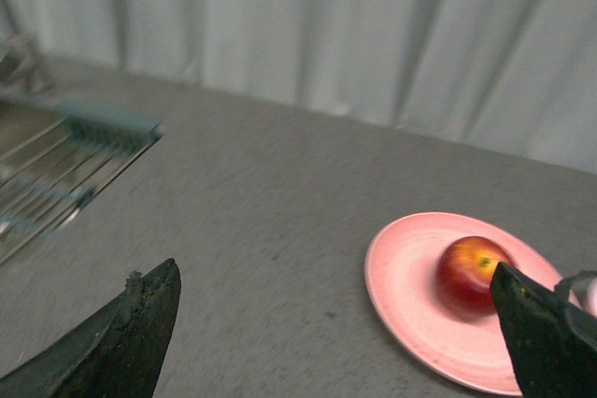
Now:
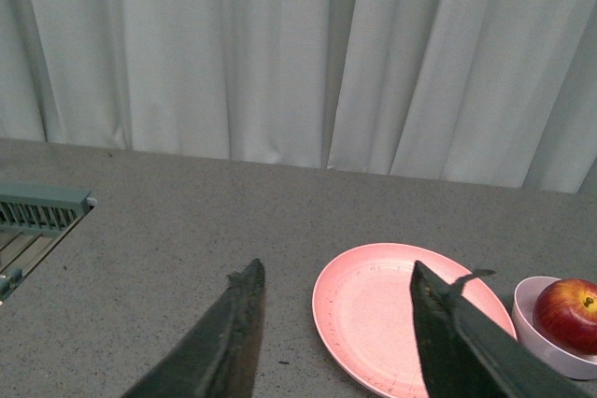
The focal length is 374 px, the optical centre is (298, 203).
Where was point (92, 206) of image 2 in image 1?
[159, 137]
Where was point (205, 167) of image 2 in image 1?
[271, 112]
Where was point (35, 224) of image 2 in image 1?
[109, 146]
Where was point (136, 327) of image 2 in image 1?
[192, 256]
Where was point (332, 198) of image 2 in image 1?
[398, 160]
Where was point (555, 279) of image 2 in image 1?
out of view
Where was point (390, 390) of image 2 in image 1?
[436, 362]
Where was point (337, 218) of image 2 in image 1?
[401, 181]
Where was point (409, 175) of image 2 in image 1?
[485, 146]
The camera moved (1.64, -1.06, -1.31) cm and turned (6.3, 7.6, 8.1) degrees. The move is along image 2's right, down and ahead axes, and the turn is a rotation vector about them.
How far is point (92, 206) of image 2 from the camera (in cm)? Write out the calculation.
In image 1: (159, 137)
Lens distortion: small
Without the rotation = (159, 137) rotated by (-6.3, -7.6, -8.1) degrees = (96, 201)
Disparity in y = 201 - 206 = -5 px, too small to triangulate
Estimated depth ≈ 63.7 cm
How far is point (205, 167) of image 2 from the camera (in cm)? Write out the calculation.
In image 1: (271, 112)
Lens distortion: small
Without the rotation = (271, 112) rotated by (-6.3, -7.6, -8.1) degrees = (212, 161)
Disparity in x = 212 - 205 = 7 px, too small to triangulate
Estimated depth ≈ 73.8 cm
